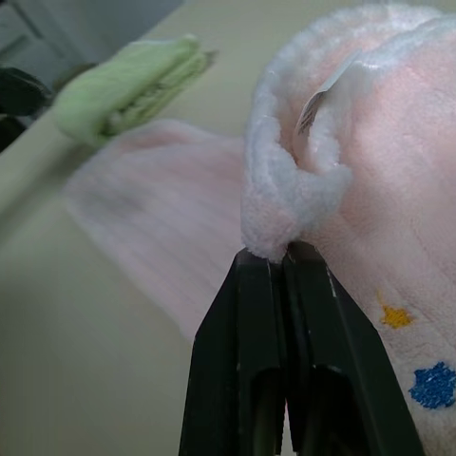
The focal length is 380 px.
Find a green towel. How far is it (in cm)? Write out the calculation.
Pixel: (112, 99)
Opposite edges: (62, 131), (197, 44)
Size in pixels = sqrt((197 - 62)**2 + (131 - 44)**2) = 161 px
Real size ~ 17.7 cm
Depth = focal length * real size / size in pixels = 380 * 17.7 / 161 = 41.8 cm
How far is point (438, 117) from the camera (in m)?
0.11
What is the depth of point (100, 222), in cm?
29.9
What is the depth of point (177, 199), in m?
0.27
